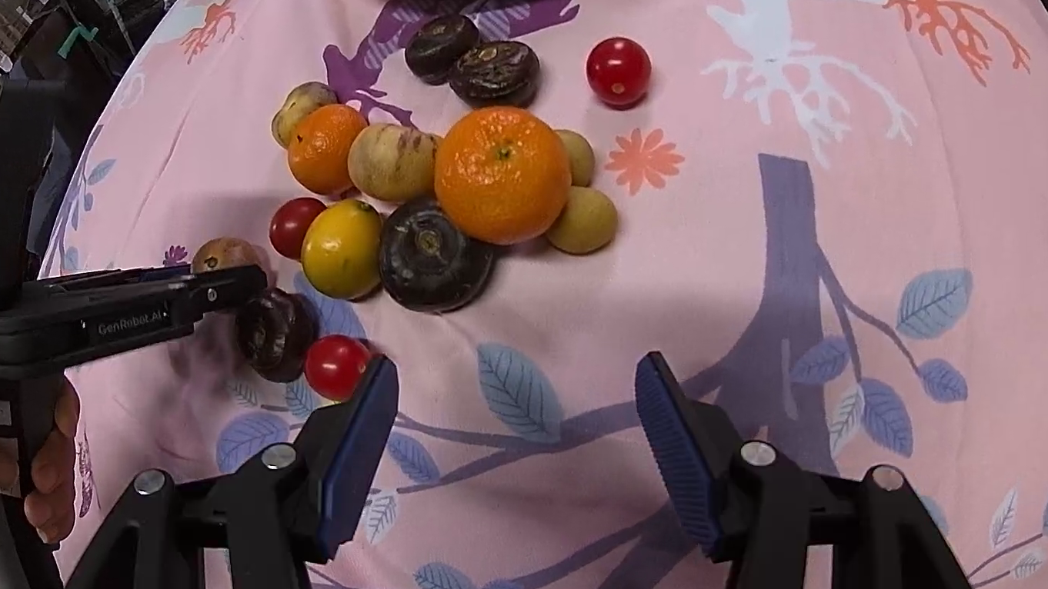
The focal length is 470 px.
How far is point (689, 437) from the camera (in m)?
0.081
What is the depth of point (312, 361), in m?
0.174
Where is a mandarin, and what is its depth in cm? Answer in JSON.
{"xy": [502, 164], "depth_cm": 14.5}
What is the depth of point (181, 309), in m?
0.156
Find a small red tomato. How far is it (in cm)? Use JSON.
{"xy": [335, 366], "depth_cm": 17.1}
